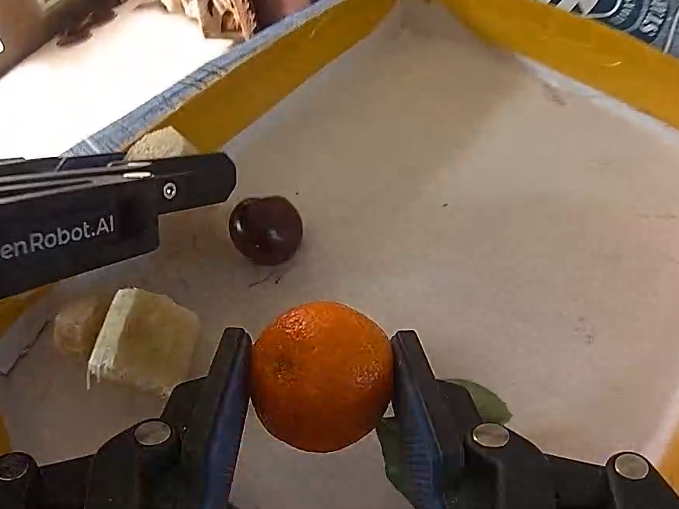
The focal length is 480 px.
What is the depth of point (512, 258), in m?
0.170
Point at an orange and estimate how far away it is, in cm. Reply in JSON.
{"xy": [323, 386], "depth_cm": 9.8}
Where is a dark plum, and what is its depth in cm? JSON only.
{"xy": [266, 228], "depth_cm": 17.7}
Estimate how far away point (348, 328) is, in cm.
10.6
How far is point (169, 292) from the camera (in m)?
0.190
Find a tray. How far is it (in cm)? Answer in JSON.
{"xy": [480, 179], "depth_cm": 19.5}
